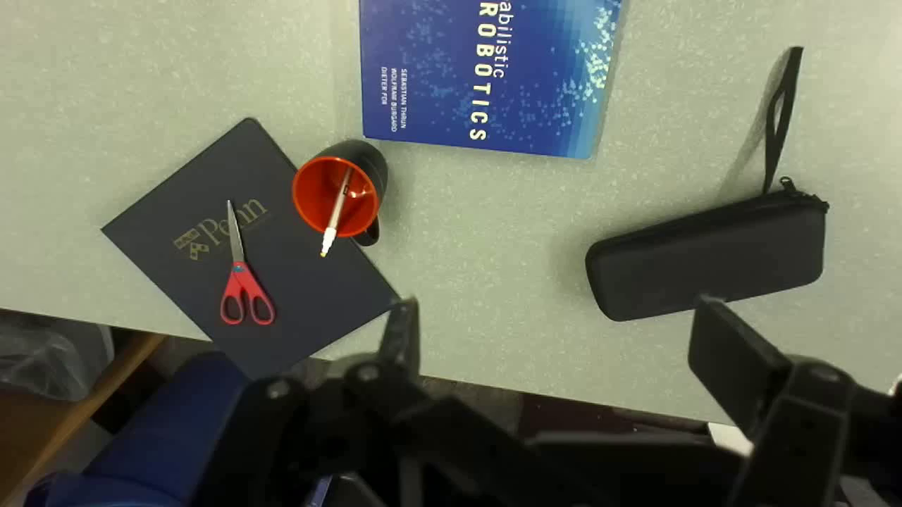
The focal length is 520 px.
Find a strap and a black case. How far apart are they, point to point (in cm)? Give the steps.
Strap: at (774, 151), depth ≈ 51.9 cm
Black case: at (711, 256), depth ≈ 53.6 cm
Difference in the image plane ≈ 11.8 cm
Depth difference = 53.6 - 51.9 = 1.7 cm
Straight-line distance = sqrt(difference in the image plane^2 + depth difference^2) = sqrt(11.8^2 + 1.7^2) = 11.9 cm
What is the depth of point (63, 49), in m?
0.57
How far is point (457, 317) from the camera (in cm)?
68.6
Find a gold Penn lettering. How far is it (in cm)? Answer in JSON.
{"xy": [253, 209], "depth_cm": 62.7}
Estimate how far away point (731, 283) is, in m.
0.55
